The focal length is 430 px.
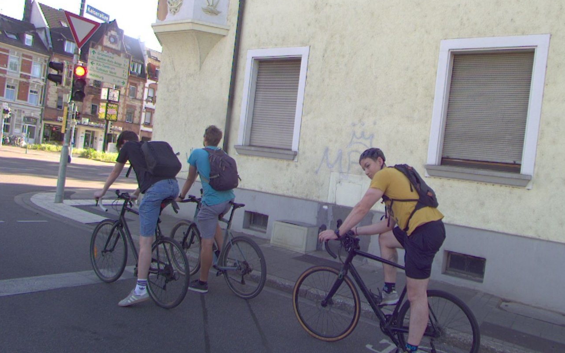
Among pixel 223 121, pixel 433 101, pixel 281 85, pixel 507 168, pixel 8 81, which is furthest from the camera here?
pixel 8 81

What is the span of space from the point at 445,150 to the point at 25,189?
11.6m

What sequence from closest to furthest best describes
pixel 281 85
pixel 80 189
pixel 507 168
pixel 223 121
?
pixel 507 168, pixel 281 85, pixel 223 121, pixel 80 189

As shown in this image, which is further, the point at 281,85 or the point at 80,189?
the point at 80,189

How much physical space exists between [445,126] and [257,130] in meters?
3.84

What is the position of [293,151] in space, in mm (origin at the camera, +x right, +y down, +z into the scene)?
(228, -445, 8144)

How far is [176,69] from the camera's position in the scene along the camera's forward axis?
10299mm

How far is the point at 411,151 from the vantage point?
6847mm

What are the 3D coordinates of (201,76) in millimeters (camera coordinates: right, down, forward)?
(-1749, -2112, 9755)

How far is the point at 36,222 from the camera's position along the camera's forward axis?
8.33m

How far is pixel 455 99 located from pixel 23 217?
8029 millimetres

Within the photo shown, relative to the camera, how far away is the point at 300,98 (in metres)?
8.13

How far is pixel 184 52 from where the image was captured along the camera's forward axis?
9969 millimetres

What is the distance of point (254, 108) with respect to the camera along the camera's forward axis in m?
9.02

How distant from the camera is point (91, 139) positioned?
68.5 meters

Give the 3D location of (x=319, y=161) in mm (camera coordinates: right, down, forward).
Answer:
(678, -260, 7877)

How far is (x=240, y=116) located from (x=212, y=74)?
4.15 ft

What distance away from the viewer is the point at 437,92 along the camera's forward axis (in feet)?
21.6

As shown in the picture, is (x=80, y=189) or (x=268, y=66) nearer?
(x=268, y=66)

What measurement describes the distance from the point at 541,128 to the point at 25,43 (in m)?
62.1

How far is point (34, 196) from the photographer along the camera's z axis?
11628mm

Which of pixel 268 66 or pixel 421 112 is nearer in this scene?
pixel 421 112

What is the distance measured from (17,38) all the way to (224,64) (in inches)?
2253
